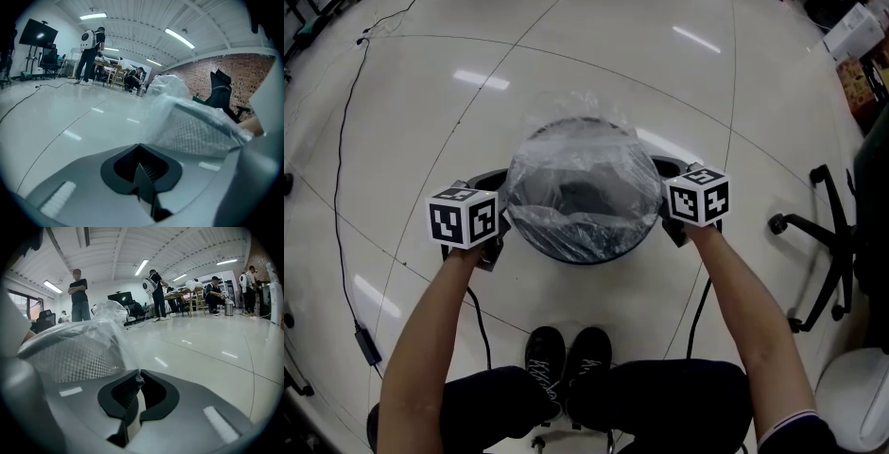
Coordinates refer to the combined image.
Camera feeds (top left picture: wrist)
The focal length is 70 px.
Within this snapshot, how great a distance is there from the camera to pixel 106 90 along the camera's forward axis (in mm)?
1461

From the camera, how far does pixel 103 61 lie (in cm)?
160.9

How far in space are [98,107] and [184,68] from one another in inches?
160.09

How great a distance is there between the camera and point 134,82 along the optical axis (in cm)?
238.5

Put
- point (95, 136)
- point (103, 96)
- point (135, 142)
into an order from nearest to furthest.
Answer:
point (95, 136) → point (135, 142) → point (103, 96)

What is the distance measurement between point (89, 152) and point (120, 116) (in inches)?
14.91

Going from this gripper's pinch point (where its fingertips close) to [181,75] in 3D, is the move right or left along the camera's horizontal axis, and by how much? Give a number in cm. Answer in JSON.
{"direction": "right", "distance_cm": 213.6}

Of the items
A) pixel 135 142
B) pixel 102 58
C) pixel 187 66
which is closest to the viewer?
pixel 135 142

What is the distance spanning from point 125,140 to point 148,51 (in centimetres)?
531.3

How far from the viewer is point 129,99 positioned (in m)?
1.411

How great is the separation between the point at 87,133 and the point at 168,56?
5.156 metres

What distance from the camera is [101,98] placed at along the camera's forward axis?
822mm

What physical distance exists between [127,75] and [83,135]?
105.11 inches

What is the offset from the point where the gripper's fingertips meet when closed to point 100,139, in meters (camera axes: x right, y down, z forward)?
(-0.197, 0.076, 0.178)

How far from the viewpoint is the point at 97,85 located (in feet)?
5.746

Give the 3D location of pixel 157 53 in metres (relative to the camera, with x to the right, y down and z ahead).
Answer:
(1.148, -3.800, 3.390)

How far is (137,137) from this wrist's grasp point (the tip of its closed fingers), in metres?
0.307

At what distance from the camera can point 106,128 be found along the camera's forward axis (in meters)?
0.368

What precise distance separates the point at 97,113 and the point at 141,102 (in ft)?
3.543

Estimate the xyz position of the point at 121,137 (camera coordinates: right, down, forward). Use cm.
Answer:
(-10.3, 13.8, 35.3)

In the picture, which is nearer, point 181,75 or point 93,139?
point 93,139

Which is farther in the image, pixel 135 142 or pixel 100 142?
pixel 135 142

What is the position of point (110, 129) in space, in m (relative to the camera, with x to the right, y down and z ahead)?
(-0.175, 0.102, 0.373)

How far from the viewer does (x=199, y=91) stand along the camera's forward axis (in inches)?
71.40

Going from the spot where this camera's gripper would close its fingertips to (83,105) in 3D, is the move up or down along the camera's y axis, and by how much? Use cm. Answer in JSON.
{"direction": "up", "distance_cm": 11.9}

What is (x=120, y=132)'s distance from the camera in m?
0.387

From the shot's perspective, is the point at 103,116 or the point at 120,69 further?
the point at 120,69
